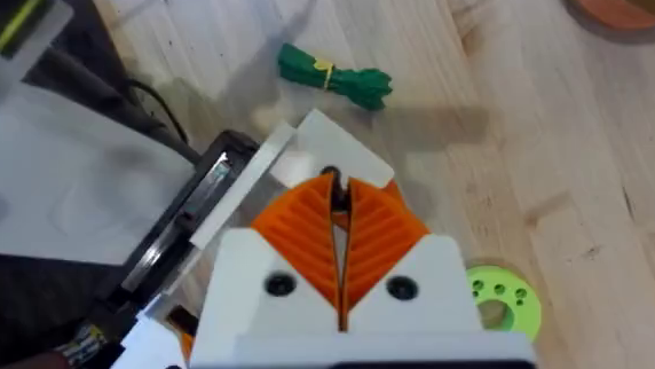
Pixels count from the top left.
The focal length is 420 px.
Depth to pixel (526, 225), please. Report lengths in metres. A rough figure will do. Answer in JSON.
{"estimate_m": 0.38}

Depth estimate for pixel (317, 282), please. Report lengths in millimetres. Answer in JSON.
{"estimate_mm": 120}

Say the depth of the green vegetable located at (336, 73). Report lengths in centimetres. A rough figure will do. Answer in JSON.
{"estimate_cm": 36}

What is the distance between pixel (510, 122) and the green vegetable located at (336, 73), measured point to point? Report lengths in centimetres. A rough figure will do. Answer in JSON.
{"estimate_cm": 16}

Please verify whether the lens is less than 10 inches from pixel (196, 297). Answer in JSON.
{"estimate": false}

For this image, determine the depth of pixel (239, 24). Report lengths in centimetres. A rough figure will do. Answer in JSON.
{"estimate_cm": 37}

